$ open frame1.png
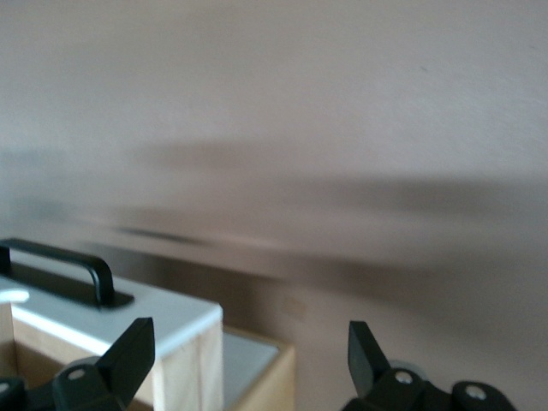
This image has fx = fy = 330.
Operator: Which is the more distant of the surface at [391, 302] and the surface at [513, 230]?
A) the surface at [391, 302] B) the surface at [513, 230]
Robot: A
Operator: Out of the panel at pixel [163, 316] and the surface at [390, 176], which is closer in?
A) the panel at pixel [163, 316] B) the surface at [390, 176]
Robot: A
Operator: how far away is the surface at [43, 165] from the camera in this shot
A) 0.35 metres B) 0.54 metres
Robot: B
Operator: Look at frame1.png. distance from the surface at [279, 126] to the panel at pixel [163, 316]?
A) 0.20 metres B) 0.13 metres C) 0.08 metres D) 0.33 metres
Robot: A
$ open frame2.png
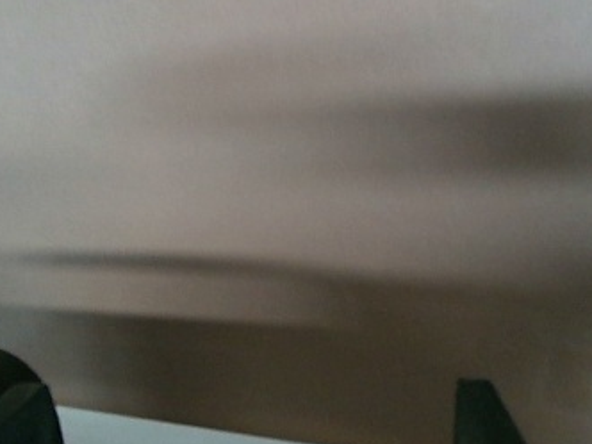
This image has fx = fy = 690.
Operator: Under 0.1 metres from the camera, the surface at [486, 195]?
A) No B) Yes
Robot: A
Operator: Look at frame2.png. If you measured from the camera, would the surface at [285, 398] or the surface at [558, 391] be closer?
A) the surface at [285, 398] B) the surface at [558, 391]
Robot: B
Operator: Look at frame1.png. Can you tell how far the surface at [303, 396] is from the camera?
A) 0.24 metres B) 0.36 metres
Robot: B
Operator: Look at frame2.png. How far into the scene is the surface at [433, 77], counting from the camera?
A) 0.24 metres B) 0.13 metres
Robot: A
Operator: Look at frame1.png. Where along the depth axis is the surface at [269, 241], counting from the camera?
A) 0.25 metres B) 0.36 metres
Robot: B
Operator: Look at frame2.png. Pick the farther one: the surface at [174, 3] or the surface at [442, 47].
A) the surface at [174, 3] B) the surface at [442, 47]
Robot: A
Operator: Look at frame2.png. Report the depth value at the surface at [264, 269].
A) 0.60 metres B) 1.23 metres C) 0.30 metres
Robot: C
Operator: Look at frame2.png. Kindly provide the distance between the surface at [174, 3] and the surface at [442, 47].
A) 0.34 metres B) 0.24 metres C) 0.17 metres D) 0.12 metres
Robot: D
